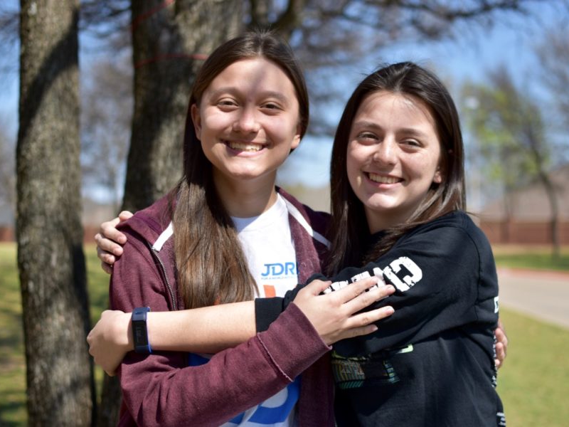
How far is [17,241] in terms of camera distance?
3435mm

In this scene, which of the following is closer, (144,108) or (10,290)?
(144,108)

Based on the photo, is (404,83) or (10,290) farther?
(10,290)

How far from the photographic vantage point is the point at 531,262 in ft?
88.1

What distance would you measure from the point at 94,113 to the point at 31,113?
27.4 m

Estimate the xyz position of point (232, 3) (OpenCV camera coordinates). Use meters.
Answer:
(-0.29, -1.17, 3.45)

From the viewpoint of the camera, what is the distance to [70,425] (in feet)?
11.0

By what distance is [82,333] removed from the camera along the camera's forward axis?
3421mm

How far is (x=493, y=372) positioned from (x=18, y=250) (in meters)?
2.55

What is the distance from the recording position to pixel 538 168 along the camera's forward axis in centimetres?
3317

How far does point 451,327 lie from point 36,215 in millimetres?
2396

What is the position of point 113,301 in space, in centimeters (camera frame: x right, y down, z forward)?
(-49, 25, 177)

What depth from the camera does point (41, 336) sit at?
3323 millimetres

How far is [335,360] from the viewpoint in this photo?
6.14 feet

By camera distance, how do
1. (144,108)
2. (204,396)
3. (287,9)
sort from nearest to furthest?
(204,396) < (144,108) < (287,9)

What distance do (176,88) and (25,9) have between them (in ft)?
3.01

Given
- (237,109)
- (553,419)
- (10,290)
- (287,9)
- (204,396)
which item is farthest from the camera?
(10,290)

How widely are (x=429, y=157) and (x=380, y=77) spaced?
1.05 ft

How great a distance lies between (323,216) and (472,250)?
673 millimetres

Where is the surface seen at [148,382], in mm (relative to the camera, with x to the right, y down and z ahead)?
(-362, 449, 1639)

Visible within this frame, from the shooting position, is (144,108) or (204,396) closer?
(204,396)

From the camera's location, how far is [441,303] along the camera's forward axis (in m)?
1.74

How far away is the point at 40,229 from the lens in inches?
130
